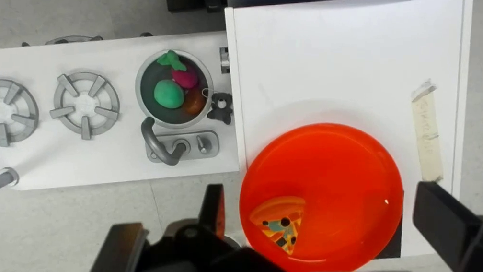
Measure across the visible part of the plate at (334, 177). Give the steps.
Real span ≈ 18.2 cm
Edge pixels: (239, 208), (402, 189)
Apparent span = √((402 − 239)² + (208 − 189)²) = 164 px
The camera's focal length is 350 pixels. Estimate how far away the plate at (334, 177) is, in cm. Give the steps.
Depth = focal length × real span / apparent span = 350 × 18.2 / 164 = 38.8 cm
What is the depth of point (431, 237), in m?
0.148
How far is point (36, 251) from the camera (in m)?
1.297
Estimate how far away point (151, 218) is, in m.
1.287
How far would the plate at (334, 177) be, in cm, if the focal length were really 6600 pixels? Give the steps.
Depth = focal length × real span / apparent span = 6600 × 18.2 / 164 = 732.4 cm
